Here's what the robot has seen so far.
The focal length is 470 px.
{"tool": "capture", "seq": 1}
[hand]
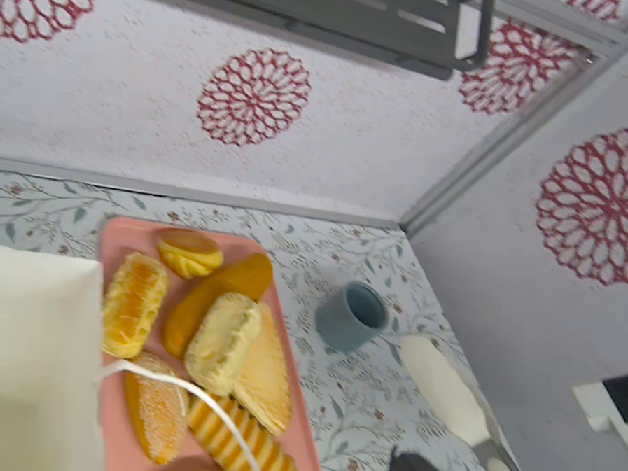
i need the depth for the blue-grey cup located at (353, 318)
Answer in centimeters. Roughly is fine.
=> 70 centimetres
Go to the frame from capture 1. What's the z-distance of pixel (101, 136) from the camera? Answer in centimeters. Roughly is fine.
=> 64 centimetres
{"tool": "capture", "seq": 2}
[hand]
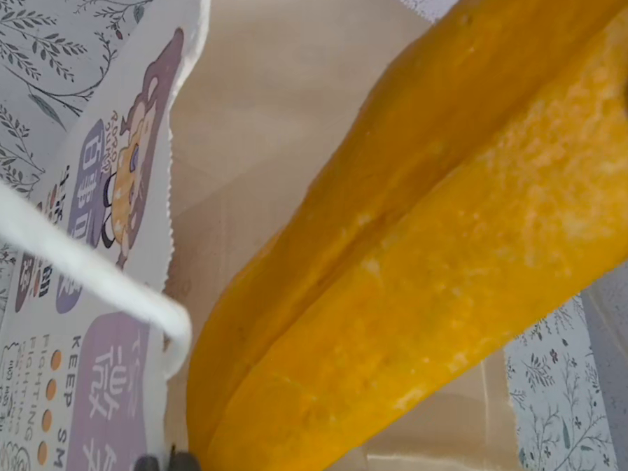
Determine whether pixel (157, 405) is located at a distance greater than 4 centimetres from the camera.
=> Yep
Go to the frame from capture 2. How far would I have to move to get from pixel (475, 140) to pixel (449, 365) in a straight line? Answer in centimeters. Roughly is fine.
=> 5 centimetres
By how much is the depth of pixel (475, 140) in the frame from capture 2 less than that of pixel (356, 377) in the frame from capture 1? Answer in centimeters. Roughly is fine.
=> 63 centimetres
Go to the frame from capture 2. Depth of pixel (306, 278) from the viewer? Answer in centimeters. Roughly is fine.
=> 12 centimetres
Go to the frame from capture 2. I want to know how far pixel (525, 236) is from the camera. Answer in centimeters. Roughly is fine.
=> 11 centimetres
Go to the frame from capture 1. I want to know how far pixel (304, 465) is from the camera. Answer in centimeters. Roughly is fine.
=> 60 centimetres
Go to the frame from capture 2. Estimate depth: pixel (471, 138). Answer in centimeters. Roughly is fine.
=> 11 centimetres
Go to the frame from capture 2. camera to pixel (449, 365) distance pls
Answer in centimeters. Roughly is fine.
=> 13 centimetres
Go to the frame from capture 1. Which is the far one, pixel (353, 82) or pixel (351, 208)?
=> Pixel (351, 208)
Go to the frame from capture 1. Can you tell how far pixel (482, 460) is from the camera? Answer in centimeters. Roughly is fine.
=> 44 centimetres
